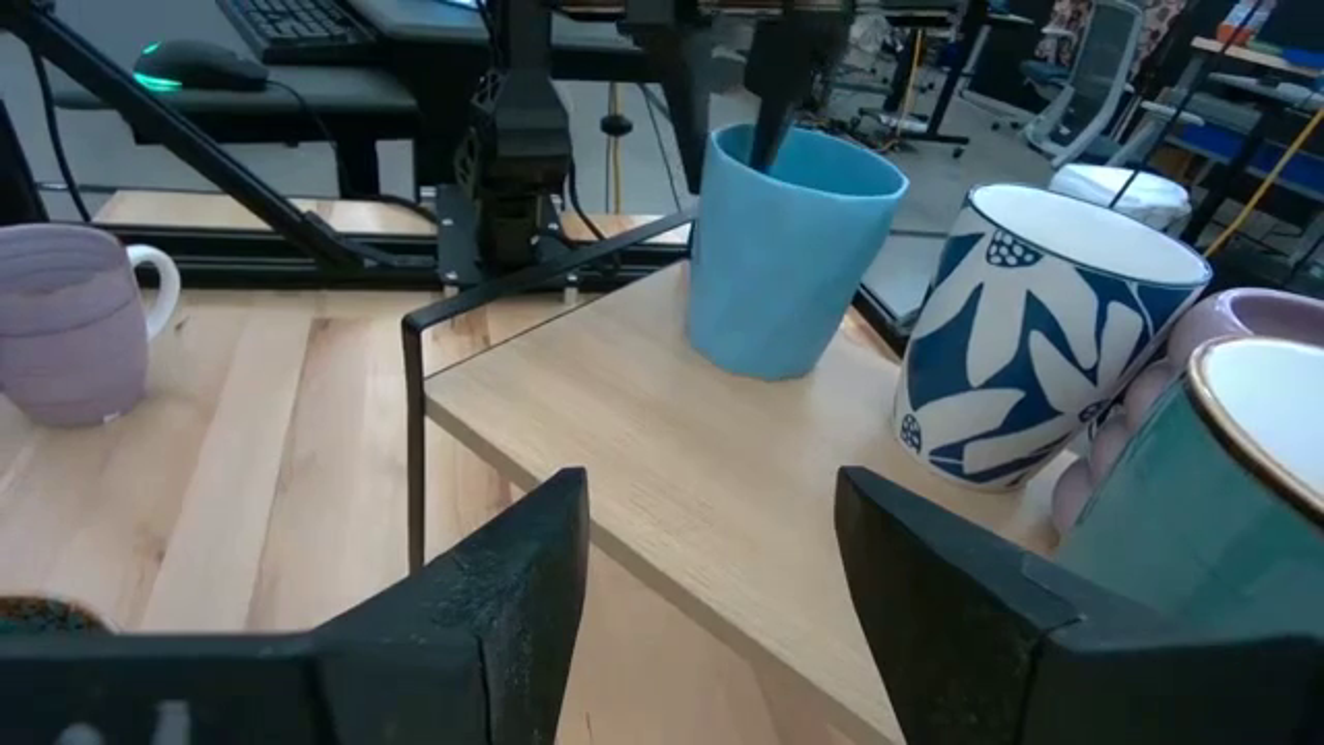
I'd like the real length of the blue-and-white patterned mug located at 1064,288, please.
I'd say 4.8 in.
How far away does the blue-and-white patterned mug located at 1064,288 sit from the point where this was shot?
Estimated at 8.8 in.
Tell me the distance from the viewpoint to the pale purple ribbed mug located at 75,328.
14.5 in from the camera.
